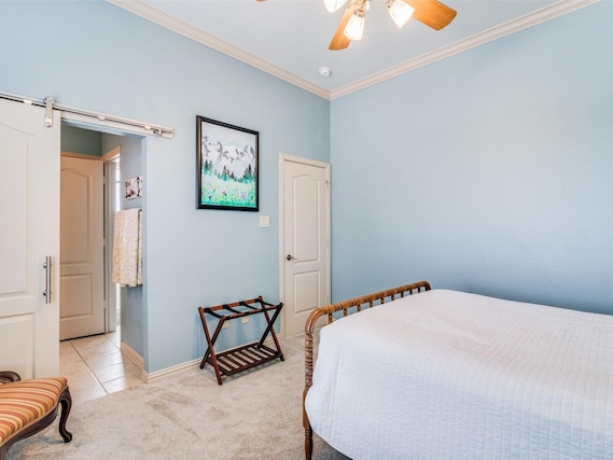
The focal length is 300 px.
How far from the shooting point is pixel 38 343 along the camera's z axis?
1942 mm

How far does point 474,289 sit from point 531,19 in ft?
7.55

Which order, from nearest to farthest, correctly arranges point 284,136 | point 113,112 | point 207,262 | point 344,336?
point 344,336 < point 113,112 < point 207,262 < point 284,136

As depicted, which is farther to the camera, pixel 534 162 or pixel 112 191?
pixel 112 191

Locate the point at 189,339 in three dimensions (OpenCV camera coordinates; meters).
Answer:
(-1.03, 0.97, 2.69)

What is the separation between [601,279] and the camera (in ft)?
7.24

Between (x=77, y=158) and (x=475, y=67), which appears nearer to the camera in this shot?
(x=475, y=67)

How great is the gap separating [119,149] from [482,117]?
12.2 feet

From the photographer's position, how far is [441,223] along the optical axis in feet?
9.87

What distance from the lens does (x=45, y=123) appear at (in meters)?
1.97

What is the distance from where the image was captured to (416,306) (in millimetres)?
1961

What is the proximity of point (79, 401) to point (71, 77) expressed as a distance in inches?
89.6

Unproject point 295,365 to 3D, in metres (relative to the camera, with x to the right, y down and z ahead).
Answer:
(-0.10, 1.23, 2.75)

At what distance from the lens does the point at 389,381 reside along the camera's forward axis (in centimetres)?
130

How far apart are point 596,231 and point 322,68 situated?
2.83 meters

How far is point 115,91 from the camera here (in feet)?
7.50

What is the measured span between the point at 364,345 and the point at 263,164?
2309 mm

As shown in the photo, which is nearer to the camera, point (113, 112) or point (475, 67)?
point (113, 112)

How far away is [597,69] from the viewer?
2226 mm

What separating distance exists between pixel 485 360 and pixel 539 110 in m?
2.28

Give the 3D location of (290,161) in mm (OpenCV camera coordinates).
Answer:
(-183, -790, 3494)

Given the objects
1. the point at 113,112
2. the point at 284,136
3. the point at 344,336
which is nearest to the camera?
the point at 344,336

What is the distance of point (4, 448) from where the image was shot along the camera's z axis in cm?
132
